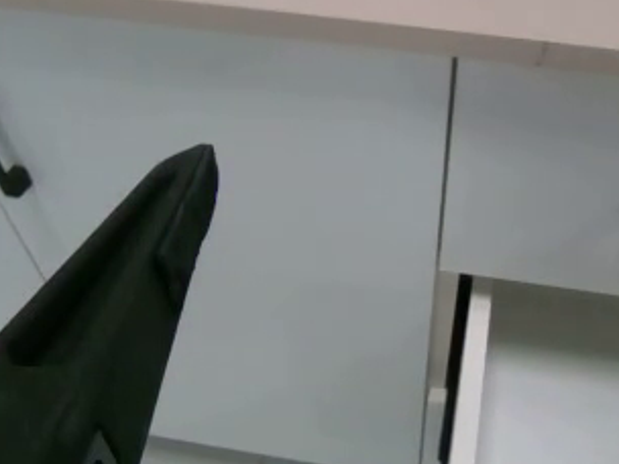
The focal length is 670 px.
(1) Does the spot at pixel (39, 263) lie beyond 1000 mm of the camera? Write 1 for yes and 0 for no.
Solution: 0
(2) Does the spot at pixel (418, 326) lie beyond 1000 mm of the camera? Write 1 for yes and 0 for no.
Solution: 0
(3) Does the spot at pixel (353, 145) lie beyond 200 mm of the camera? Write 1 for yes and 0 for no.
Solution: 1
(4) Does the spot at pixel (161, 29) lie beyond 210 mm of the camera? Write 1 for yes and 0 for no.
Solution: 1
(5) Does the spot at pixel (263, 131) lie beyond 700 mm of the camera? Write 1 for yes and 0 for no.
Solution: 0
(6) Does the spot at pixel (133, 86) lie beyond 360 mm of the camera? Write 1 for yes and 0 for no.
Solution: 1
